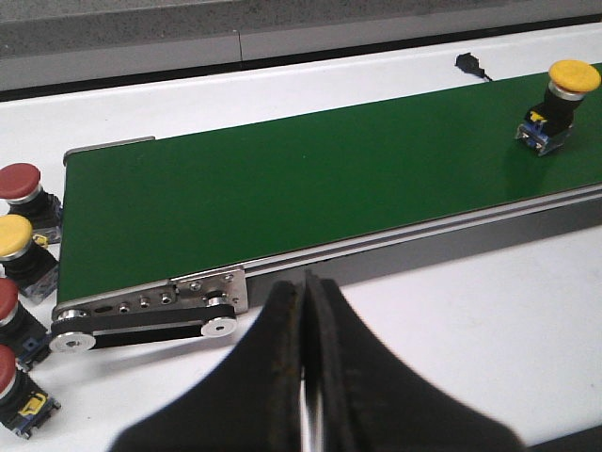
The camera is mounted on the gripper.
Question: I want to know how far point (419,395) is from the camera. Tell me briefly.
Answer: Maybe 6.9 cm.

Question: I want to know how far point (259,26) is from the camera. Tell me briefly.
Answer: Maybe 55.7 cm.

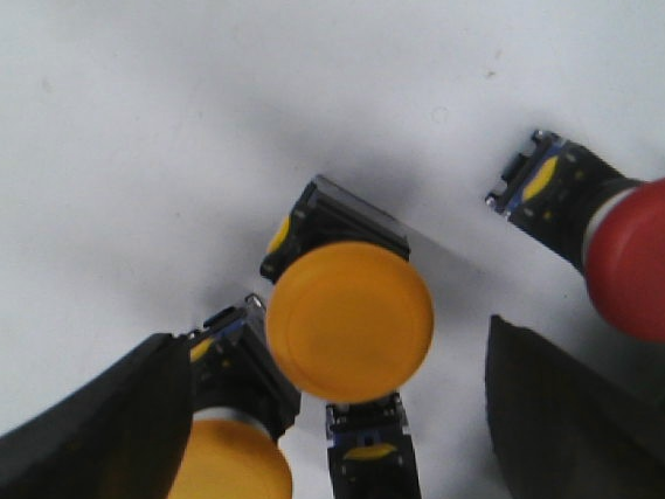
Question: I want to know how far point (589,196) is from the camera. Tell me briefly.
Answer: Maybe 15.1 cm.

Question: I want to know how far point (219,184) is from the camera. Tell me briefly.
Answer: Maybe 19.5 cm.

